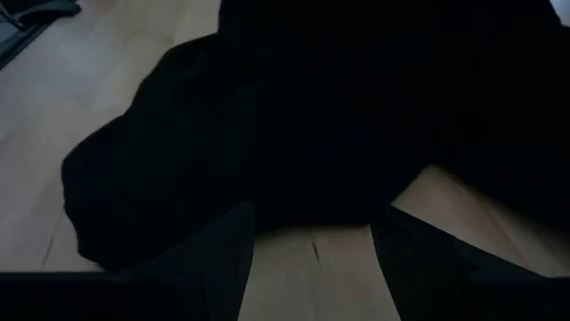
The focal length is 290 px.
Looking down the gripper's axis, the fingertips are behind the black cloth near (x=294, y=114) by 69 mm.
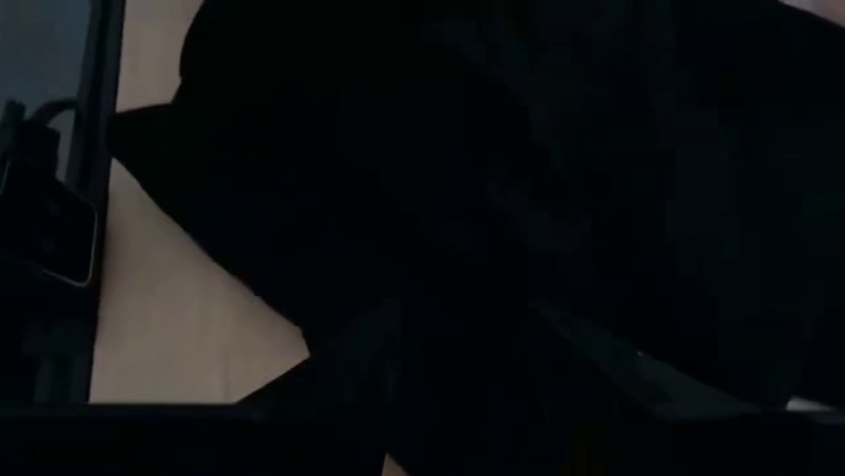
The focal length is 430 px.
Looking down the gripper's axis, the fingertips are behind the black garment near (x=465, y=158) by 100 mm.
